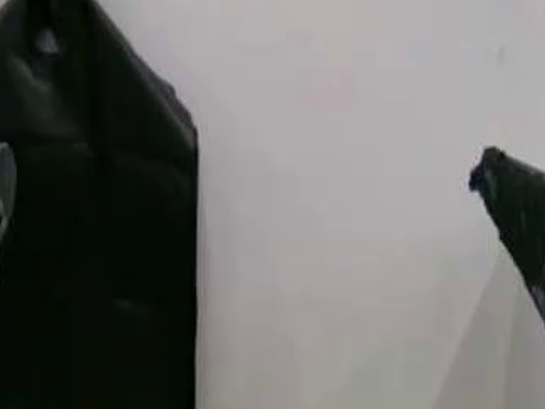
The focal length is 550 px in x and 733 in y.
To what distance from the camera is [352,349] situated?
2.062 ft

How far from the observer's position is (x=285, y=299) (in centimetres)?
60.7

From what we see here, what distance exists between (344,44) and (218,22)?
12.9 centimetres

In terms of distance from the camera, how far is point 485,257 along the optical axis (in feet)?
2.061

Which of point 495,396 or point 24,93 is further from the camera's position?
point 495,396

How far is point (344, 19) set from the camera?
1.830ft

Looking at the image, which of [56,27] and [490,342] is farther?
[490,342]

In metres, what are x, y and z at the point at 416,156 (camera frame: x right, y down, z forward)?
(0.147, -0.039, 0.596)

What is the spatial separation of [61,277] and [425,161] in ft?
1.272

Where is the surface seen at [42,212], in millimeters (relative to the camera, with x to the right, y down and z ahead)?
(-230, 6, 518)

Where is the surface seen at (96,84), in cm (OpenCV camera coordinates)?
(-17.0, -8.6, 50.2)

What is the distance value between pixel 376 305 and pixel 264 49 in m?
0.243

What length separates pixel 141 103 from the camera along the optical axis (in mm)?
505

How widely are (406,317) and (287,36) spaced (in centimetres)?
26.5

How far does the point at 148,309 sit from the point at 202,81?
0.182 metres

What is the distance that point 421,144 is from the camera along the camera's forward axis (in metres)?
0.594

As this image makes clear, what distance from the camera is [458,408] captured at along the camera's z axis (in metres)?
0.660

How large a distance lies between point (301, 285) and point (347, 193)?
0.090 m

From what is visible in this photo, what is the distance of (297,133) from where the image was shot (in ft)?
1.881

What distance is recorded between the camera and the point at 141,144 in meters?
0.512
